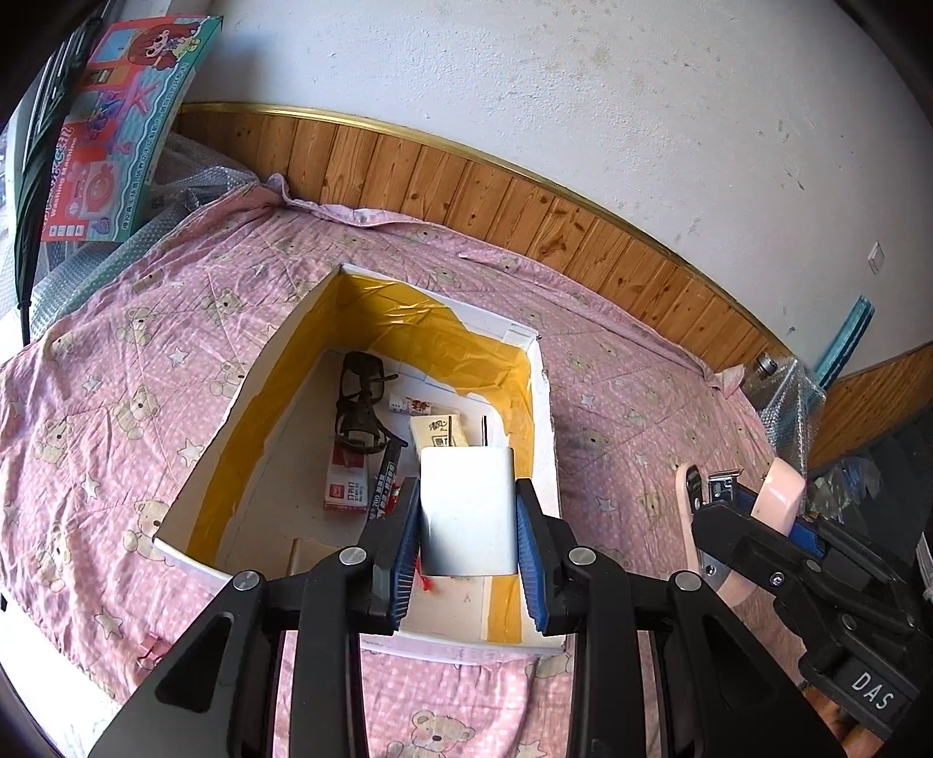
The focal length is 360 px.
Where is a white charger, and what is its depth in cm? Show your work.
Position in the image: (467, 508)
Endpoints: (421, 513), (515, 510)
Span in the image = √((515 - 421)² + (513 - 510)²) = 94 px
True span ≈ 2.9 cm
Depth = focal length × true span / span in the image = 360 × 2.9 / 94 = 11.1 cm
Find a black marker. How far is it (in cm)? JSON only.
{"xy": [385, 478], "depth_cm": 29.8}
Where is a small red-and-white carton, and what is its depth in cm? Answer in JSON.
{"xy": [347, 490], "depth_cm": 28.8}
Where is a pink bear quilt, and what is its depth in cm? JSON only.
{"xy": [175, 350], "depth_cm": 31.5}
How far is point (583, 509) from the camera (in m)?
0.387
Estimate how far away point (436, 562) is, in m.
0.102
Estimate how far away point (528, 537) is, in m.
0.090
